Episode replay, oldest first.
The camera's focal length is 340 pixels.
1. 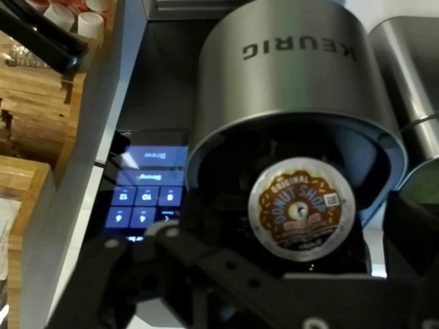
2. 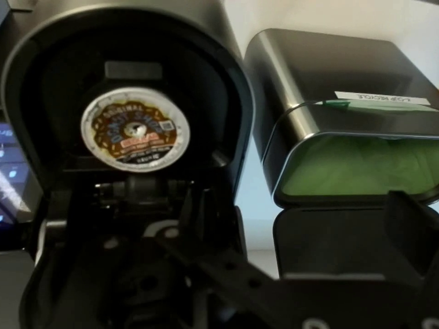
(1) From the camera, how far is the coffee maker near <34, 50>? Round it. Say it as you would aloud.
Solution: fourteen centimetres
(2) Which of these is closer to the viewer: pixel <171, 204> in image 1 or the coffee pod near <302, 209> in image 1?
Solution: the coffee pod near <302, 209> in image 1
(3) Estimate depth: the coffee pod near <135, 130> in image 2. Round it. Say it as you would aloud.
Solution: sixteen centimetres
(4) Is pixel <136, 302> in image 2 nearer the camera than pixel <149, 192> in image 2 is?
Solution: yes
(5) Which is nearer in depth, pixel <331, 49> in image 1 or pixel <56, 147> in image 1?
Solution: pixel <331, 49> in image 1
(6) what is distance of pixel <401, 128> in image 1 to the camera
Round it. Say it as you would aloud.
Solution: thirty-three centimetres
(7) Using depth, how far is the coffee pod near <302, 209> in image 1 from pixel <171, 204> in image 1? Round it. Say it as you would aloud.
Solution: twelve centimetres
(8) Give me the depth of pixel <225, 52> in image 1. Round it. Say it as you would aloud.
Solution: eighteen centimetres
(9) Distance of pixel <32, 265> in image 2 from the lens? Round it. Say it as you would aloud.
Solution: twenty centimetres
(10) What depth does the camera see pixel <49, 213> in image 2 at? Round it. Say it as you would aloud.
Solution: nineteen centimetres
